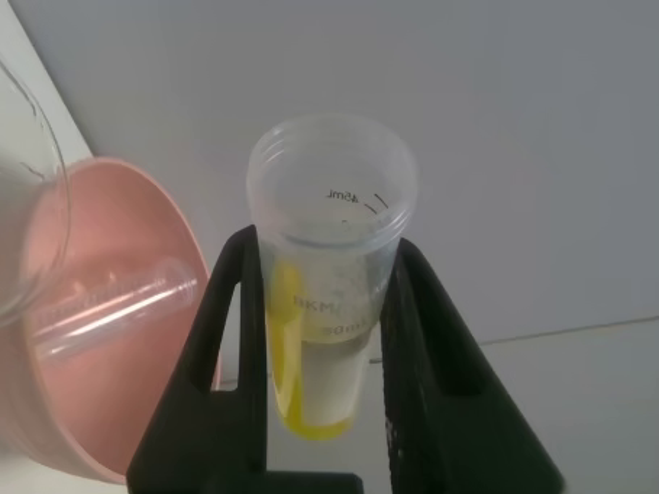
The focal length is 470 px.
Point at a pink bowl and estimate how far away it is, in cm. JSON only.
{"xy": [47, 404], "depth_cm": 15.2}
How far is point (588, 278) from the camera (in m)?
0.332
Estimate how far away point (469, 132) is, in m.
0.287
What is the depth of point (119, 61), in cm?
28.8
